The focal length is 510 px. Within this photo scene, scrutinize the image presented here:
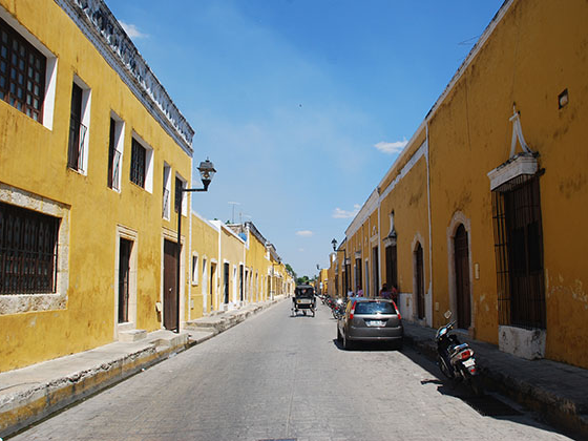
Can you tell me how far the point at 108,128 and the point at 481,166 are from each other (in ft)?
28.2

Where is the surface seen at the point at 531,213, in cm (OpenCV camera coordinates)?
(447, -13, 946)

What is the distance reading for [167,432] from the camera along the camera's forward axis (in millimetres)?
5686

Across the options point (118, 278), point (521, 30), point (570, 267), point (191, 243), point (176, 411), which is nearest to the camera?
point (176, 411)

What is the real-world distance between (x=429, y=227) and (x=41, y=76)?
38.4 ft

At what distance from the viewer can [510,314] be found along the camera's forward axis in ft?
34.0

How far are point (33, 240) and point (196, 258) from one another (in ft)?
43.3

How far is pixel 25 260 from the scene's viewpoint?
8.30 metres

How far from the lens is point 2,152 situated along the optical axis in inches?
294

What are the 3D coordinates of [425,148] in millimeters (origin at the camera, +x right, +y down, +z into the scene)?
(4400, -2400, 16888)

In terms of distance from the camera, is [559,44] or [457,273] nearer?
[559,44]

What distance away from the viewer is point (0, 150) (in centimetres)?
743

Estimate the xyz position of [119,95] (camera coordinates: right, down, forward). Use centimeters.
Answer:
(-421, -302, 1237)

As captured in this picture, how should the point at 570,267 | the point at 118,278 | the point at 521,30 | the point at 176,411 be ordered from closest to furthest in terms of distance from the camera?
the point at 176,411 < the point at 570,267 < the point at 521,30 < the point at 118,278

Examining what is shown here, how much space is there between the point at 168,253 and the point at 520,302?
433 inches

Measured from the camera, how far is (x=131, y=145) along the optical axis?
13.7 metres

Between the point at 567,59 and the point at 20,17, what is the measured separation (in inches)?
339

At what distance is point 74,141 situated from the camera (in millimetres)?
10291

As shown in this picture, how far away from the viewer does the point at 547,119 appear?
8606 mm

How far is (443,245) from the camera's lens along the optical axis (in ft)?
48.4

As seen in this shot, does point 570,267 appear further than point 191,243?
No

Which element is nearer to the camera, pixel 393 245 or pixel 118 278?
pixel 118 278

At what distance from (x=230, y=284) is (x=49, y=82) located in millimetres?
24758
